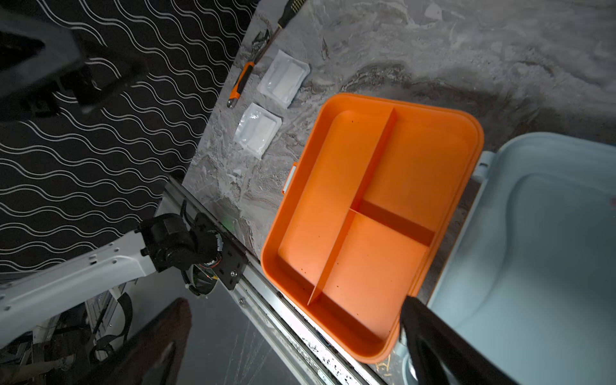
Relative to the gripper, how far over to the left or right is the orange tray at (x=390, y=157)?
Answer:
right: 9.6 cm
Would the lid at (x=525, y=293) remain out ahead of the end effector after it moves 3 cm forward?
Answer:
yes
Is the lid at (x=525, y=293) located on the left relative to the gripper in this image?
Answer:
no
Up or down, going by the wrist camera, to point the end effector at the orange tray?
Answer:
up
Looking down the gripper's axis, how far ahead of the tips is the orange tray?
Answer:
15.8 cm
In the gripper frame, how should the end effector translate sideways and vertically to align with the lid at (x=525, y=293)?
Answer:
right: 17.7 cm, down: 5.6 cm
